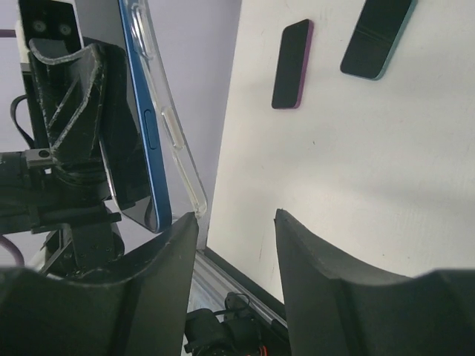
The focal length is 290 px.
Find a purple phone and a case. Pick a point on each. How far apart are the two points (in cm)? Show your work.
Purple phone: pixel (295, 41), depth ≈ 48.8 cm
Case: pixel (139, 12), depth ≈ 11.9 cm
Offset in the image plane ≈ 21.8 cm
Depth offset = 48.8 - 11.9 = 36.9 cm
Distance = √(offset in the image plane² + depth offset²) = √(21.8² + 36.9²) = 42.9 cm
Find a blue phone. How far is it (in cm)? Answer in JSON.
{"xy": [130, 147], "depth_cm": 17.4}
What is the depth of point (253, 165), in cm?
57.9
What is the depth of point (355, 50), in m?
0.392
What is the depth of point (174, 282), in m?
0.096
